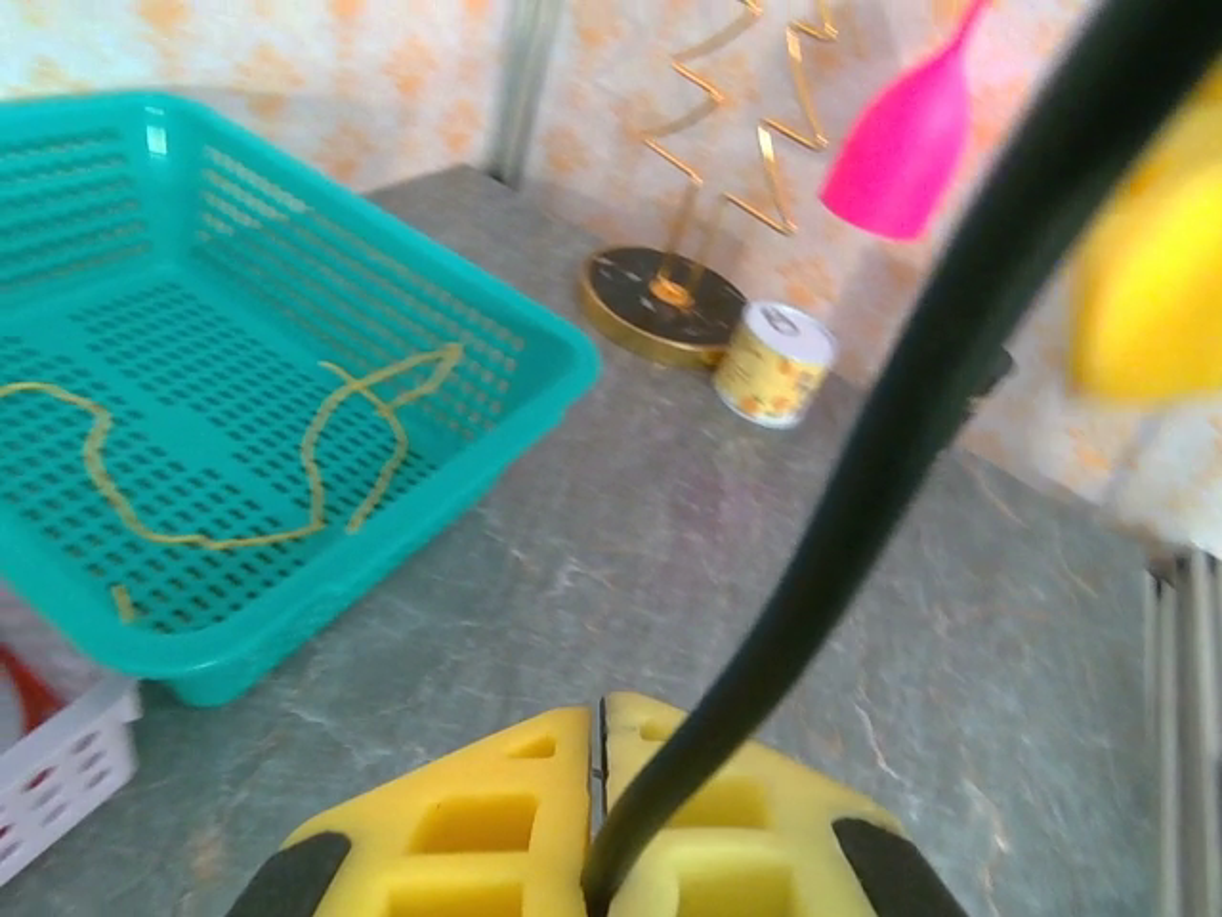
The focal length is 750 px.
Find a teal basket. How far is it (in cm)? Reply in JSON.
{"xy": [184, 268], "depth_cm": 49.9}
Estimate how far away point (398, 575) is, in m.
0.384
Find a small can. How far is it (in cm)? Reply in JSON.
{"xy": [774, 367], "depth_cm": 53.8}
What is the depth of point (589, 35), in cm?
69.4
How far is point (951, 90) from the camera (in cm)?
47.8
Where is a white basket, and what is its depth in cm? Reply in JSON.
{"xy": [69, 765], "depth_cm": 23.9}
